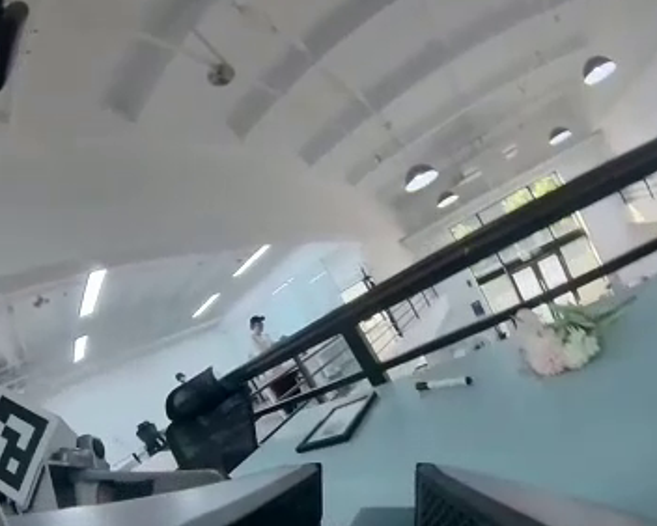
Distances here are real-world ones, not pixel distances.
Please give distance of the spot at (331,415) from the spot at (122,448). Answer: approximately 6.4 metres
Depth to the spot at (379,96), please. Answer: approximately 4.1 metres
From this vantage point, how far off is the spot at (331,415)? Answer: approximately 0.7 metres
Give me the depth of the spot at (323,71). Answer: approximately 3.4 metres
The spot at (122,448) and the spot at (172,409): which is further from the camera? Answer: the spot at (122,448)
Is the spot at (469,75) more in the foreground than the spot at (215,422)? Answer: no
